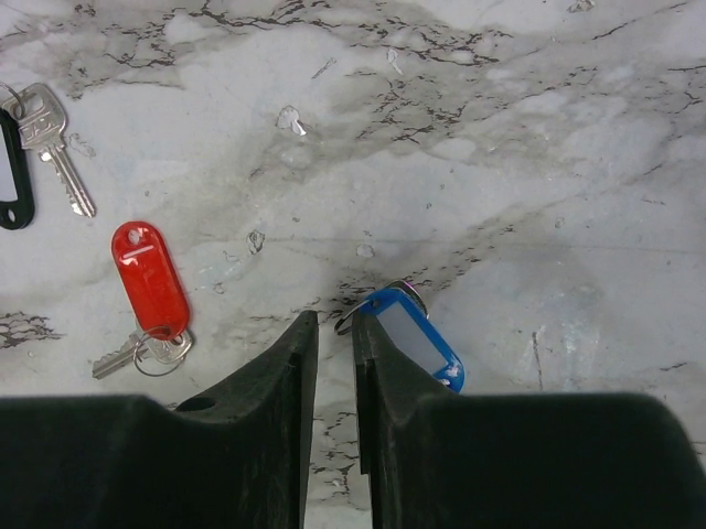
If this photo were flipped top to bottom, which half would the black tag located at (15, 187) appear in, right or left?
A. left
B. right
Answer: A.
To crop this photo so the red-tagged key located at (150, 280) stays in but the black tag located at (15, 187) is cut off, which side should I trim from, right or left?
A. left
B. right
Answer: A.
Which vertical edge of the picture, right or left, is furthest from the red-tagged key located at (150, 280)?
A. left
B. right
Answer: B.
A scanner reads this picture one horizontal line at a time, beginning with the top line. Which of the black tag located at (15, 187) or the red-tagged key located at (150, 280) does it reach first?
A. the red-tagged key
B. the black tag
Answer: B.
